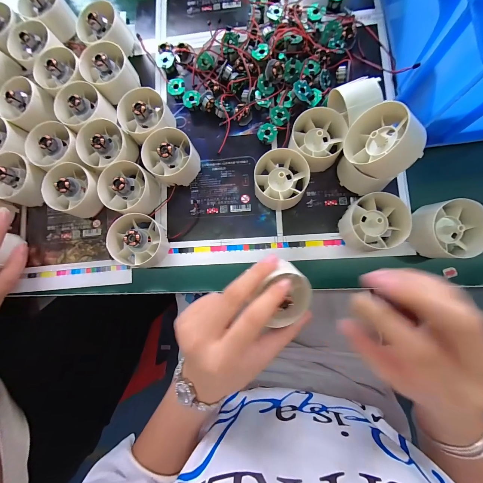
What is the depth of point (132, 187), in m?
0.229
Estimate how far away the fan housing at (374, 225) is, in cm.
22.7
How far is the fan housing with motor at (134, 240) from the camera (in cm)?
24.3
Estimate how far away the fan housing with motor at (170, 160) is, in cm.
25.1
